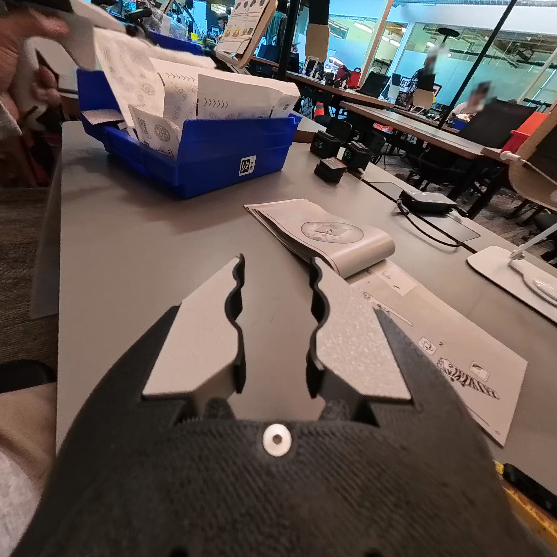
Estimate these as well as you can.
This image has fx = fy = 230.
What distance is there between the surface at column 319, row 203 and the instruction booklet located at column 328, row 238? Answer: 15.7 centimeters or so.
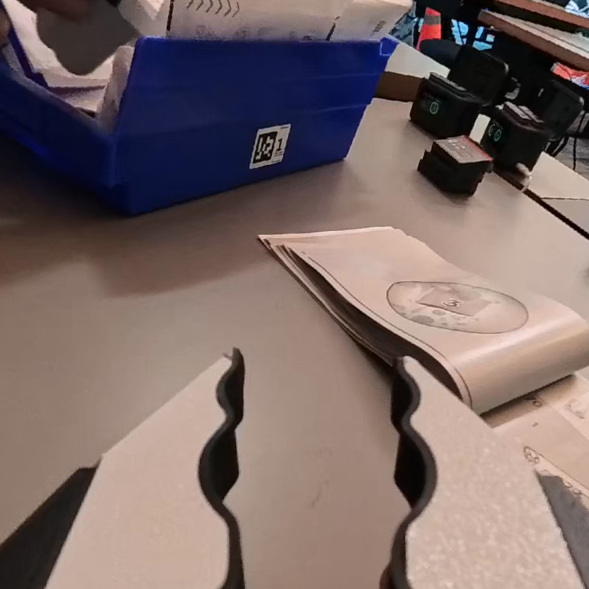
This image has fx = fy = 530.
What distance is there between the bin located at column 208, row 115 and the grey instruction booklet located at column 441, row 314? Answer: 19.0 centimeters or so.
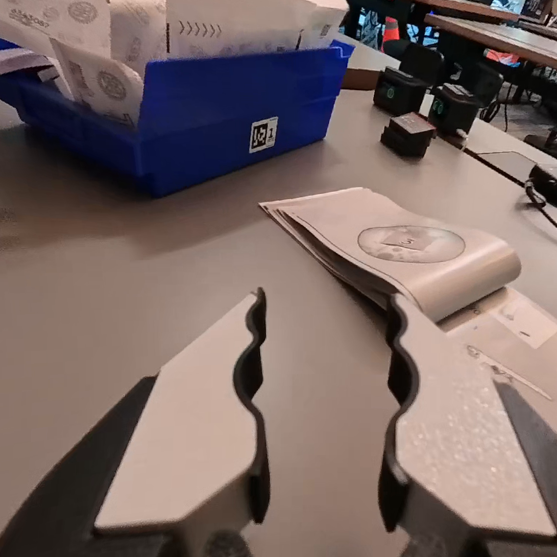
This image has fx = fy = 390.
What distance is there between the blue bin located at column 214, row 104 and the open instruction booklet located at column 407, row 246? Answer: 19.5 centimeters or so.
